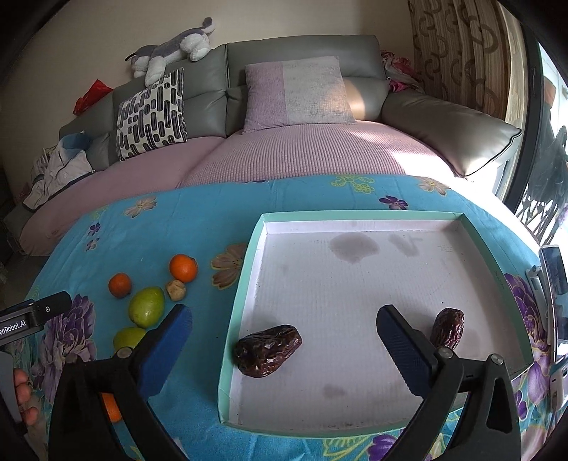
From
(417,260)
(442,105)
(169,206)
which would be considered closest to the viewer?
(417,260)

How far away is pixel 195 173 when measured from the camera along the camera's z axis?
512 mm

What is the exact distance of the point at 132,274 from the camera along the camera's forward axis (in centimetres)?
25.7

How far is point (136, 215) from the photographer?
371 mm

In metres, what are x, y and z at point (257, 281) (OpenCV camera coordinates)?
(-0.027, 0.040, 0.228)

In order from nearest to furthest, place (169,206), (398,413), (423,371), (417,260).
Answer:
(423,371), (398,413), (417,260), (169,206)

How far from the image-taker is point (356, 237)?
0.259 metres

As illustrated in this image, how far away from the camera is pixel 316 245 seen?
0.258 meters

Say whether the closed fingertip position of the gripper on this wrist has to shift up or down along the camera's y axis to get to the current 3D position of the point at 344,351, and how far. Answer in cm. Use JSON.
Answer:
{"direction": "down", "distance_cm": 5.5}

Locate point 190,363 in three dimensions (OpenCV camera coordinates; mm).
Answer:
(-85, 111, 166)

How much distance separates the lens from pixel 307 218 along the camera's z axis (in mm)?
263

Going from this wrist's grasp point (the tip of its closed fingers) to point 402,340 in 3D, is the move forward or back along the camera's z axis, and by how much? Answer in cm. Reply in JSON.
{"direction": "back", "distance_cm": 5.6}

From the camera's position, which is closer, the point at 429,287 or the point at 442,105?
the point at 429,287

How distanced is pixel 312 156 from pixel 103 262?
47.6 cm

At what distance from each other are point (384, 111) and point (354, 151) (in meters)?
0.533

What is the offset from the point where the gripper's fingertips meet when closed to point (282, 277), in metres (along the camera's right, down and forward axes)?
(-0.001, -0.001, 0.100)

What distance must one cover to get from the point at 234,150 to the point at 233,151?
15 millimetres

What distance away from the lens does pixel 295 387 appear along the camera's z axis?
5.76 inches

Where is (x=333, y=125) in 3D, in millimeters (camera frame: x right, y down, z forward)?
(169, -397, 637)

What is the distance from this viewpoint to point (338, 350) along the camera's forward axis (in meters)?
0.165

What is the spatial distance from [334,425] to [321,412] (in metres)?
0.016

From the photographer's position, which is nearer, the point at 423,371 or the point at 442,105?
the point at 423,371

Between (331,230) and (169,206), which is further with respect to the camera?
(169,206)

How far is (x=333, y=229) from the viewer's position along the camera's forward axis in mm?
270

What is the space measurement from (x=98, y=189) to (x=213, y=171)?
512mm

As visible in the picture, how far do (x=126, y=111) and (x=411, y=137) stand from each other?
119.4cm

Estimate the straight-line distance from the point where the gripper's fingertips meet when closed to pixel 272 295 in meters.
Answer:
0.087
